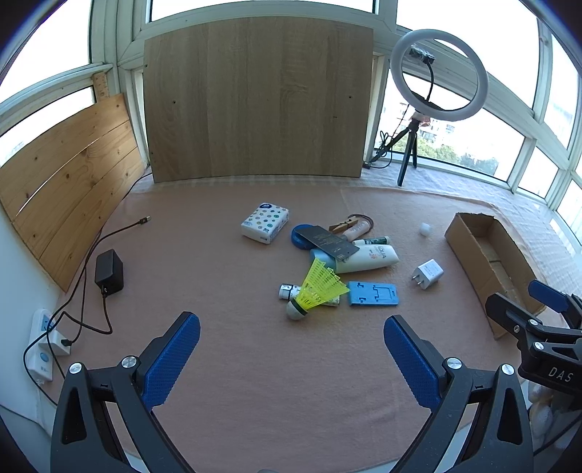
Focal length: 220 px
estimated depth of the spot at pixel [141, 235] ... 36.7 centimeters
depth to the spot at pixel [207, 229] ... 38.5 centimeters
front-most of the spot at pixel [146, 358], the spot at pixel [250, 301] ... The spot at pixel [146, 358]
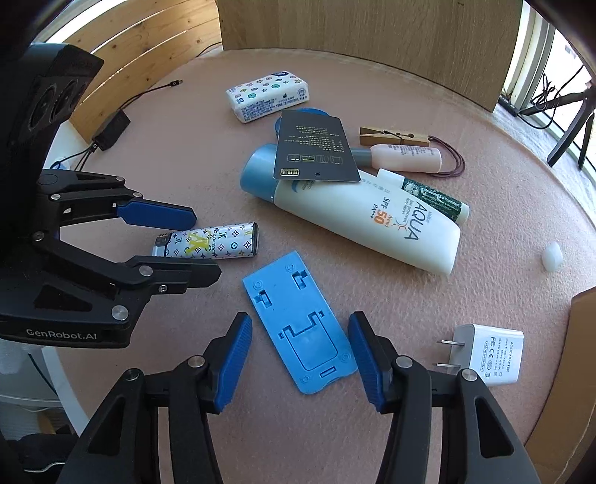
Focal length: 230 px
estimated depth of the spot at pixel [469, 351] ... 8.8 centimeters
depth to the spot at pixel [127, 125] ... 26.3 centimeters
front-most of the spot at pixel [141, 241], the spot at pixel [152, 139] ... The spot at pixel [141, 241]
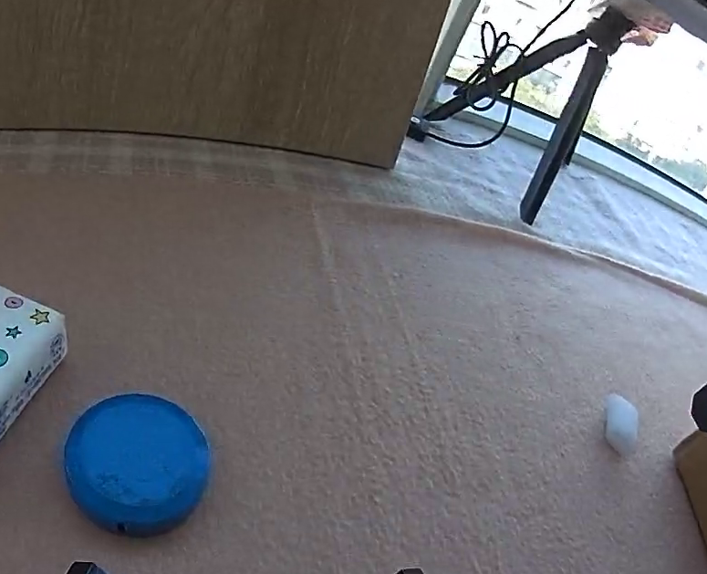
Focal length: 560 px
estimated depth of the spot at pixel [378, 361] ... 25.6 centimeters
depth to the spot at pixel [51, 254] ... 23.3 centimeters
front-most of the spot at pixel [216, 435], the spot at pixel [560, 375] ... The spot at pixel [216, 435]
